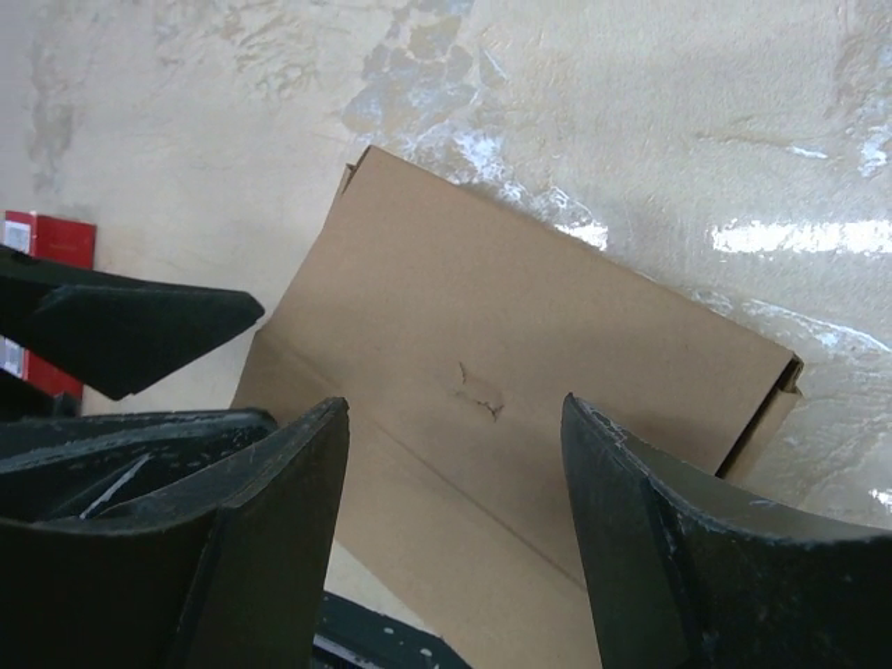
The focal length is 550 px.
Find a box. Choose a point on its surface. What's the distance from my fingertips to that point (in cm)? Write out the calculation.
Where the fingertips would meet: at (451, 409), depth ≈ 14.9 cm
Box: at (441, 310), depth ≈ 19.3 cm
Ahead = object depth - fingertip depth = 19.3 - 14.9 = 4.4 cm
Right of the fingertips ≈ -0.4 cm
Down from the fingertips ≈ -2.9 cm
Straight-line distance = √(ahead² + right² + down²) = √(4.4² + (-0.4)² + (-2.9)²) = 5.3 cm
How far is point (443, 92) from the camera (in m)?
0.264
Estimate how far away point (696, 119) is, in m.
0.207
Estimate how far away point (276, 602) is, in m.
0.091
